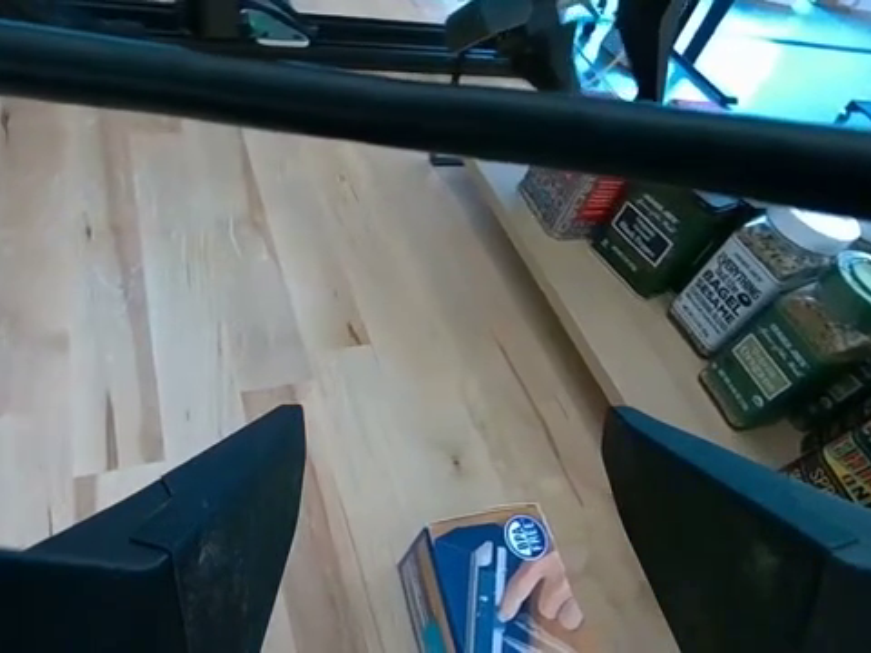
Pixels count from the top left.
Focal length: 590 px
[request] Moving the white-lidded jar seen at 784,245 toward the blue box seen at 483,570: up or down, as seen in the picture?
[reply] down
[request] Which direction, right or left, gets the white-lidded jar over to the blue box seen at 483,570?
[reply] left
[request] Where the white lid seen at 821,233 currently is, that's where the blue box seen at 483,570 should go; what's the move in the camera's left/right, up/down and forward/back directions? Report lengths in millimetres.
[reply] 183 mm to the right; 151 mm up; 56 mm forward
